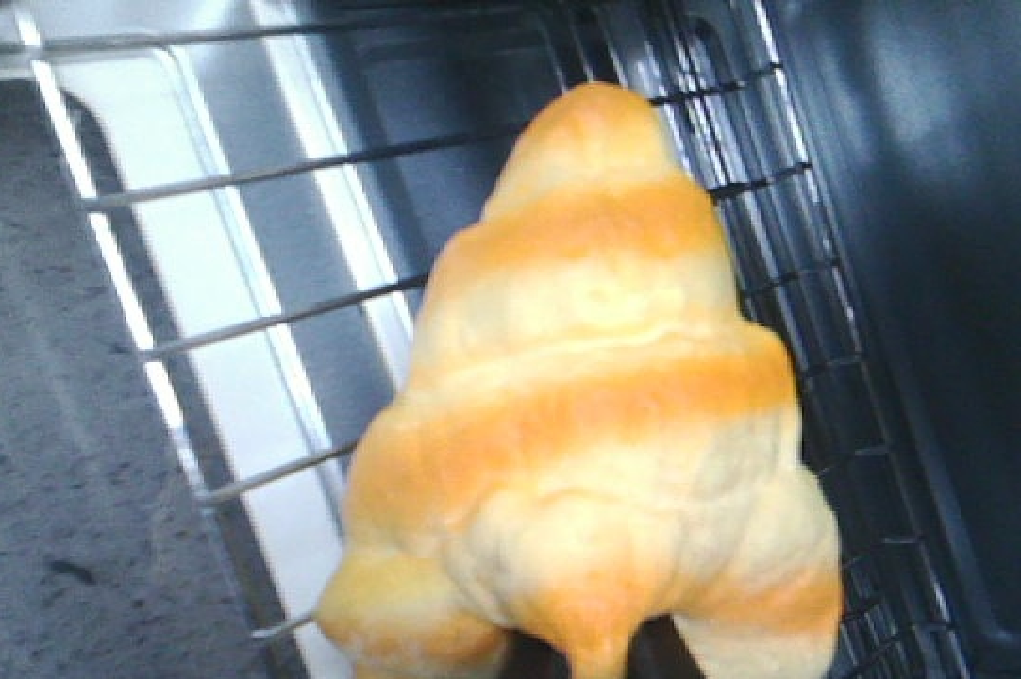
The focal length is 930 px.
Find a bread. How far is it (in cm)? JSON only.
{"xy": [580, 472], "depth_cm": 11.1}
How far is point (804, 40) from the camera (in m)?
0.287
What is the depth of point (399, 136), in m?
0.211
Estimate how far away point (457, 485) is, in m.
0.113
